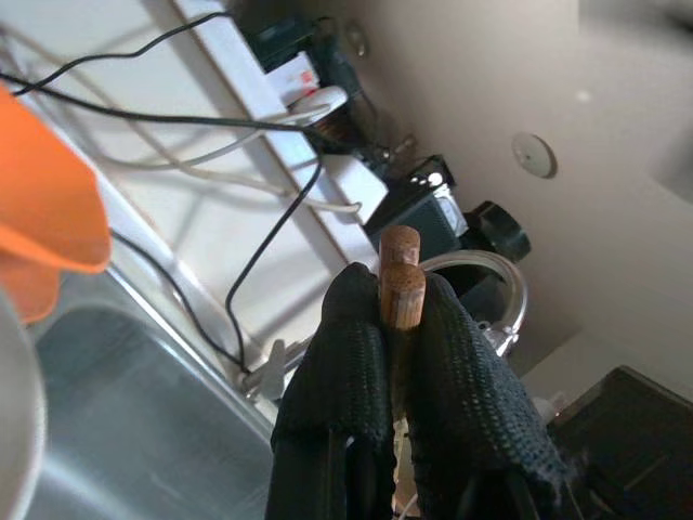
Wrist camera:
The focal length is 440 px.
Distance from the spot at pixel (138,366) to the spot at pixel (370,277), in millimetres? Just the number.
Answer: 419
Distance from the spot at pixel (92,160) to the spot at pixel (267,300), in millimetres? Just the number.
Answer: 257
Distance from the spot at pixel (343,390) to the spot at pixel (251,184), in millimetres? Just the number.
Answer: 409
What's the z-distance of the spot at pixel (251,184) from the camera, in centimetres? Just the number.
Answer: 44.6
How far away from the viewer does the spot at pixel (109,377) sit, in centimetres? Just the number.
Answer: 42.7
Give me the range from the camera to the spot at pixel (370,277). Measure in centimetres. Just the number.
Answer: 9.2
